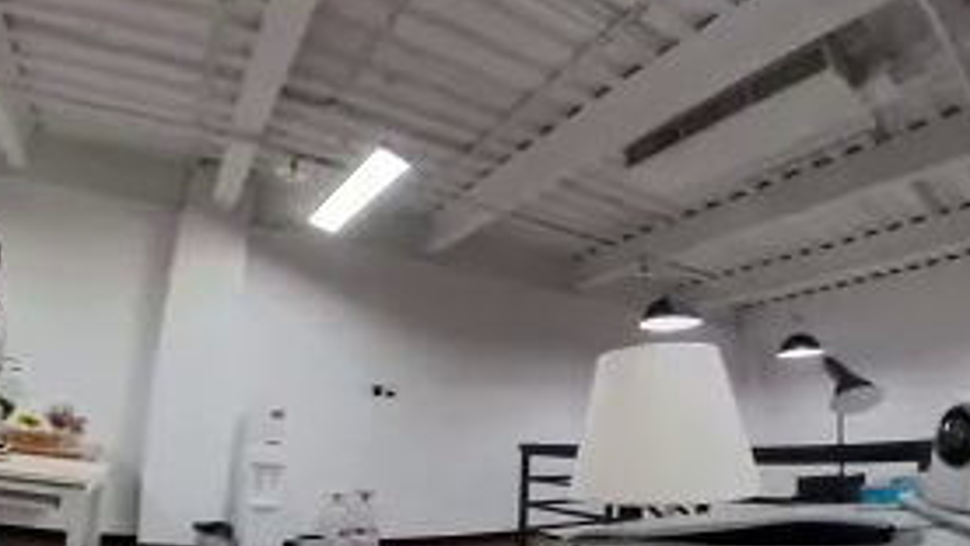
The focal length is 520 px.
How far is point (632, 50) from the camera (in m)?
2.41
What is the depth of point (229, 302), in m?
3.51
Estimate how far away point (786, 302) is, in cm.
490.4
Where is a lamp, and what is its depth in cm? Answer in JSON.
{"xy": [667, 432], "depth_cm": 48.7}
